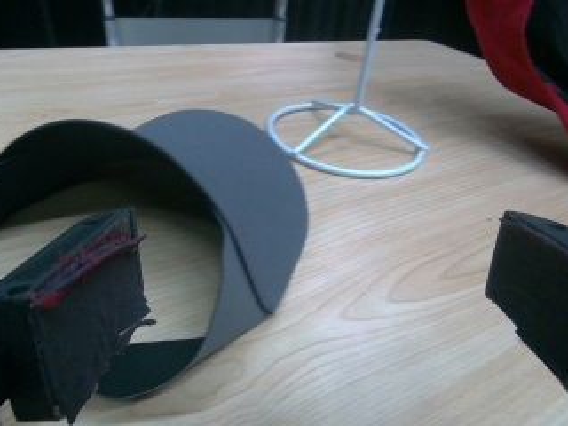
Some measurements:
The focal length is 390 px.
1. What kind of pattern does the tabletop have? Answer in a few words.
light wood grain
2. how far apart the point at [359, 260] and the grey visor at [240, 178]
roughly 0.081 m
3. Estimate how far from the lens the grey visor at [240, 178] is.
roughly 0.220 m
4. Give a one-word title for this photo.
Tabletop
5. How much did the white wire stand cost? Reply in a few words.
Can't tell from the photo
